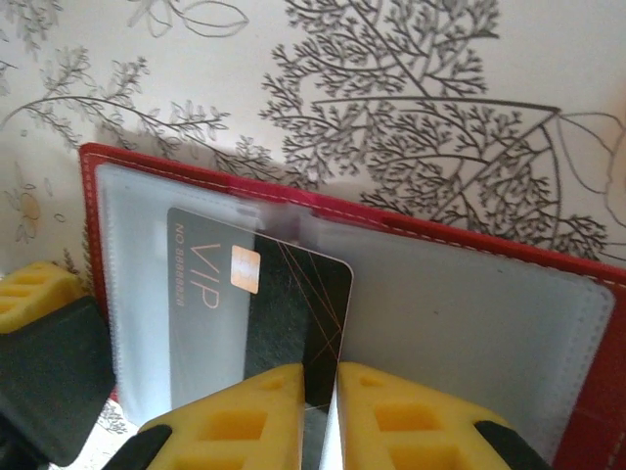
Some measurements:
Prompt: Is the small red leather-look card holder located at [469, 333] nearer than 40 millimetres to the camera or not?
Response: No.

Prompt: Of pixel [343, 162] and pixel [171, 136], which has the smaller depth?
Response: That would be pixel [343, 162].

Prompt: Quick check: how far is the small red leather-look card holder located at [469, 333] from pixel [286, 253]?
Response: The distance is about 46 millimetres.

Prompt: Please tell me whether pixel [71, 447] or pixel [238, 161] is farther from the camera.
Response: I think pixel [71, 447].

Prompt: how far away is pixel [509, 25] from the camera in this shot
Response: That's 69 millimetres.

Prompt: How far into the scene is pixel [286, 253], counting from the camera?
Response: Its depth is about 95 millimetres.

